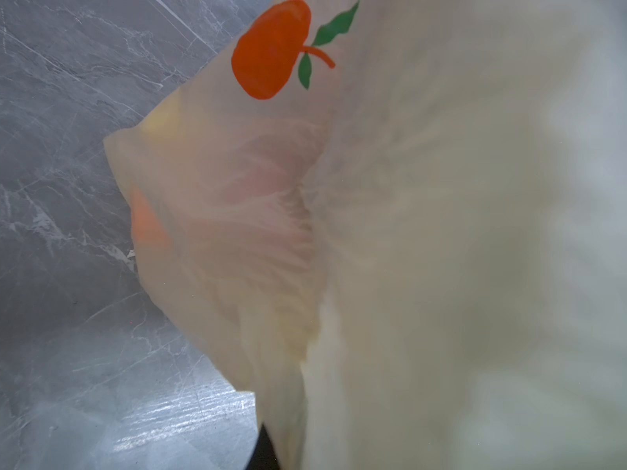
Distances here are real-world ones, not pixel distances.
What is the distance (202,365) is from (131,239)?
0.118m

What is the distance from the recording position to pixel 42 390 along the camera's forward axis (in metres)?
0.182

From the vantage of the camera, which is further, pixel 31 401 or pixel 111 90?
pixel 111 90

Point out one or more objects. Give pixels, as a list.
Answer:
- plastic bag (414, 204)

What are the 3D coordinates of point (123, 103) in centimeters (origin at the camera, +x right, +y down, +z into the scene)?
(-17.7, -11.4, 22.9)

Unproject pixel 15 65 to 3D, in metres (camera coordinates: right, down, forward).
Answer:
(-0.254, -0.136, 0.203)

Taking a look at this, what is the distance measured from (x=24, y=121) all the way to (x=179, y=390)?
0.246 m

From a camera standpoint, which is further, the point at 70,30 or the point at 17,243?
the point at 70,30

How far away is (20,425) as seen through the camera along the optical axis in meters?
0.175

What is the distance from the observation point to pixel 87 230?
8.09 inches

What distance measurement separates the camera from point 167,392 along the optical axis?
210 millimetres

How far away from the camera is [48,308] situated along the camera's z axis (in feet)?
0.621

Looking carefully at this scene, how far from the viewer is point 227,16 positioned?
280 mm

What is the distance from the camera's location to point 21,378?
0.178 metres

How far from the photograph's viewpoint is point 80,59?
22.1 cm

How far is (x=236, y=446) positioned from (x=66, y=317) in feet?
0.557

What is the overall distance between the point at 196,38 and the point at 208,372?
1.008 feet

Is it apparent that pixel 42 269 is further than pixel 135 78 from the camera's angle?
No
